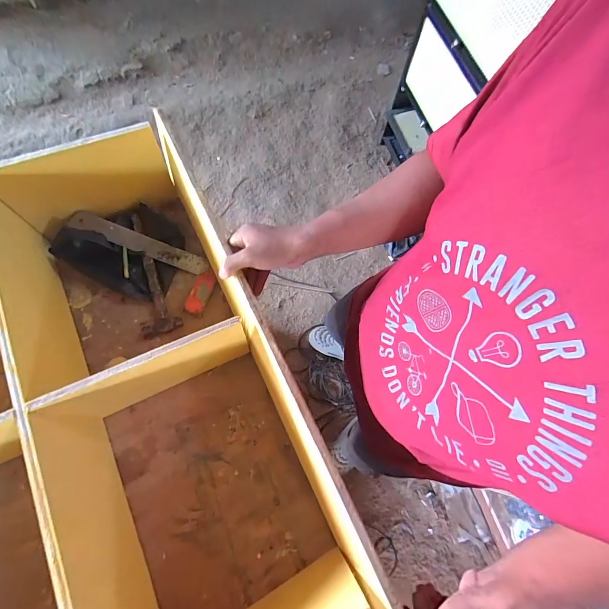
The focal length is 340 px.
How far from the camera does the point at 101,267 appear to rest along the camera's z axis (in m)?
0.66

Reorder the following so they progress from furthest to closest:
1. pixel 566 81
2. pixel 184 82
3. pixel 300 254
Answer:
pixel 184 82 > pixel 300 254 > pixel 566 81

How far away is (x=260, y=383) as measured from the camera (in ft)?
2.17

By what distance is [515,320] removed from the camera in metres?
0.23

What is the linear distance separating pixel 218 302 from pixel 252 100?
1840 millimetres

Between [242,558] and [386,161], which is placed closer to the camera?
[242,558]

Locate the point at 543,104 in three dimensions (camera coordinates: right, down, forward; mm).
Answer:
(159, -133, 223)

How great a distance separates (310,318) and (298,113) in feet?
4.26

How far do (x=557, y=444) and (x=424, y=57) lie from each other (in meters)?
1.69

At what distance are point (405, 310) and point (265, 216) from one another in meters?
1.54

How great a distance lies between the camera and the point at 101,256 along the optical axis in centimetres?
65.9

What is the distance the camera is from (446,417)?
31.0cm

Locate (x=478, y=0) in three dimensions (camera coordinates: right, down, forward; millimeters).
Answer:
(666, -1164, 1286)

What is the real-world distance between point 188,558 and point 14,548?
0.27 m

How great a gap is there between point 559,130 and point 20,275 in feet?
2.67

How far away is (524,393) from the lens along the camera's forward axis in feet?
0.77

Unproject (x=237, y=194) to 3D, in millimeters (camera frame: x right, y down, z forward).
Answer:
(-365, -605, 1844)

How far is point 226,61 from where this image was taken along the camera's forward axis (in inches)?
84.60

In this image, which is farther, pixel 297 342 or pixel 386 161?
pixel 386 161

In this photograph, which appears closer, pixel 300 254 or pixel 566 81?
pixel 566 81

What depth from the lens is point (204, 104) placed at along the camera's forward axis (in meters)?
2.06

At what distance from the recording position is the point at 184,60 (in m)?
2.17

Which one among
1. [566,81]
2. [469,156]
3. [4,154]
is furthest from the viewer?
[4,154]
